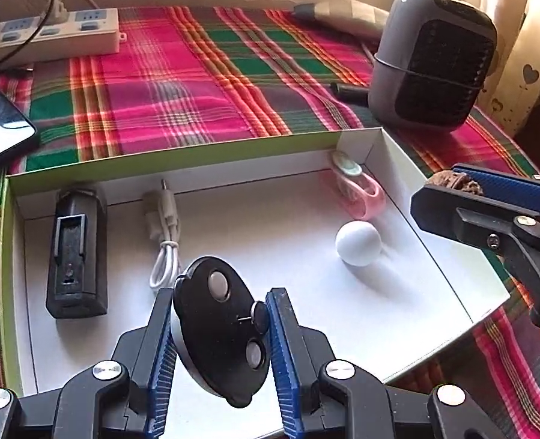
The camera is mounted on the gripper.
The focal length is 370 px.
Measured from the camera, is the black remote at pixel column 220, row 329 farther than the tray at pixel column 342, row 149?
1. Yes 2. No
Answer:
2
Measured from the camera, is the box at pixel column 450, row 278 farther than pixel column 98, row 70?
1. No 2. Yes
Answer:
1
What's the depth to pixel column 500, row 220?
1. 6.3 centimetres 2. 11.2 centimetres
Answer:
2
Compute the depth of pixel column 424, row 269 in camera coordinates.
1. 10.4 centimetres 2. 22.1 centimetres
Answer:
2
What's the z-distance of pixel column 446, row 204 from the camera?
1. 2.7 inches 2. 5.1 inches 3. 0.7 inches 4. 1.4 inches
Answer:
2
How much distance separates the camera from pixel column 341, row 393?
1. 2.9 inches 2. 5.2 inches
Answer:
1
